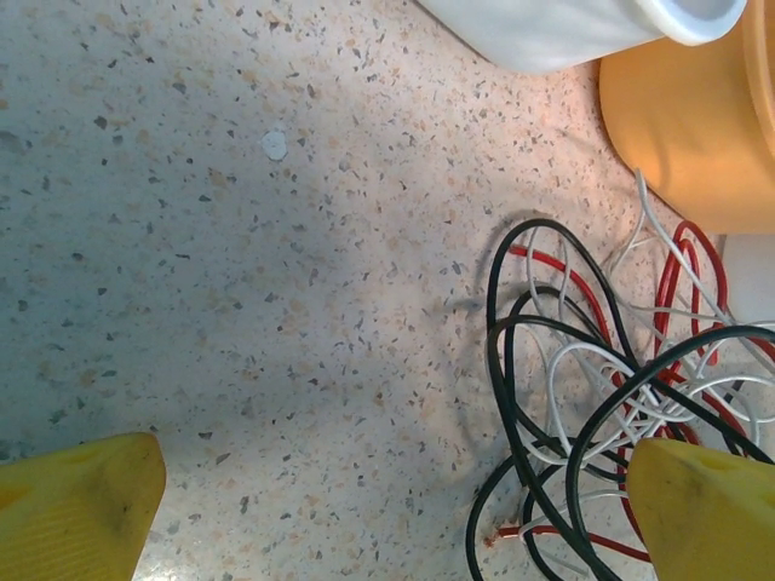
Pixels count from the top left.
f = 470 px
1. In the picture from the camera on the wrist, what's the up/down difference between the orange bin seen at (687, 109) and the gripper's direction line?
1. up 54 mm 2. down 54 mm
1
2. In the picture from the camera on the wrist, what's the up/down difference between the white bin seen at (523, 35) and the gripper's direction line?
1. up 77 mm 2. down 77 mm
1
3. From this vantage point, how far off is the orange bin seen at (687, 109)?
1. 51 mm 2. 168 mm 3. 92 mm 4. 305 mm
2
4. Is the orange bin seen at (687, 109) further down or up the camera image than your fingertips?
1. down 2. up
2
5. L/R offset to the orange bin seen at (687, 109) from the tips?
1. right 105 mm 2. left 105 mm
1
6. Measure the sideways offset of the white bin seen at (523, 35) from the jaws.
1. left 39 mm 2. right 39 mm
2
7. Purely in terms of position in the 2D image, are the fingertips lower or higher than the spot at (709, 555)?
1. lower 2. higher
2
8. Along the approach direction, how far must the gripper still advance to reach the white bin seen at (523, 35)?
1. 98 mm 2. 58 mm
1
